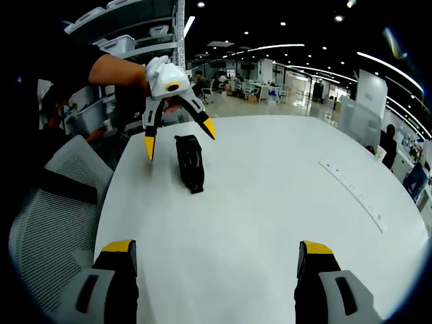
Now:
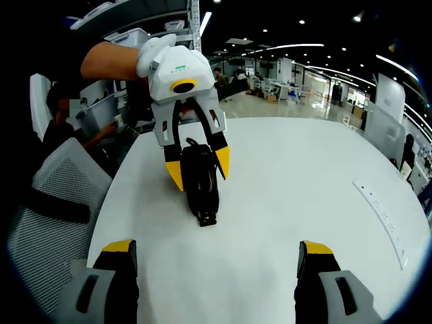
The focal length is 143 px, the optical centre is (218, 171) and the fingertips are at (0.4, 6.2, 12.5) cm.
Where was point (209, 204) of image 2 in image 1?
[197, 177]
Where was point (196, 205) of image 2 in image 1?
[189, 180]
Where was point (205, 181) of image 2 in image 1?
[194, 158]
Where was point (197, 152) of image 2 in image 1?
[185, 139]
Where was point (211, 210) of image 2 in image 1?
[199, 183]
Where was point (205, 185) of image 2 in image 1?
[194, 161]
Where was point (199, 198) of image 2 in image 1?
[190, 172]
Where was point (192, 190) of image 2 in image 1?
[184, 166]
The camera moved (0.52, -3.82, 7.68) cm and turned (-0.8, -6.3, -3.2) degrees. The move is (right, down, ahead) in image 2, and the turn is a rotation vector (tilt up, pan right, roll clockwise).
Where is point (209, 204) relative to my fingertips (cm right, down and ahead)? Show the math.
Match in image 1: (197, 177)
Lens distortion: small
Corrected for the turn = (197, 177) rotated by (0.8, 6.3, 3.2) degrees = (213, 174)
Disparity in y = 174 − 204 = -30 px
Pixels from centre = 174 − 171 = 3 px
Depth = (focal length × move down − pixels from centre × move ahead) ÷ disparity = (143 × (-3.82) − 3 × 7.68) ÷ (-30) = (-546.26 − 23.04) ÷ (-30) = -569.3 ÷ (-30) = 19.0 cm
Right of the camera = (x − centre x) × depth ÷ focal length = (209 − 218) × 19.0 ÷ 143 = -1.2 cm
Down from the camera = (y − centre y) × depth ÷ focal length = (204 − 171) × 19.0 ÷ 143 = 4.4 cm
Offset = (right, down, depth) − fingertips = (-1.2, 4.4, 19.0) − (0.4, 6.2, 12.5) = (-1.6, -1.8, 6.5) cm
If I closed now, would that point be between the fingertips? no
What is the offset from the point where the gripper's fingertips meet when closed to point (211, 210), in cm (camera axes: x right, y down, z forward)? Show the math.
Match in image 1: (199, 183)
Lens distortion: small
Corrected for the turn = (199, 183) rotated by (0.8, 6.3, 3.2) degrees = (214, 180)
Disparity in y = 180 − 210 = -30 px
Pixels from centre = 180 − 171 = 9 px
Depth = (focal length × move down − pixels from centre × move ahead) ÷ disparity = (143 × (-3.82) − 9 × 7.68) ÷ (-30) = (-546.26 − 69.12) ÷ (-30) = -615.38 ÷ (-30) = 20.5 cm
Right of the camera = (x − centre x) × depth ÷ focal length = (211 − 218) × 20.5 ÷ 143 = -1.0 cm
Down from the camera = (y − centre y) × depth ÷ focal length = (210 − 171) × 20.5 ÷ 143 = 5.6 cm
Offset = (right, down, depth) − fingertips = (-1.0, 5.6, 20.5) − (0.4, 6.2, 12.5) = (-1.4, -0.6, 8.0) cm
If I closed now, would that point be between the fingertips? no
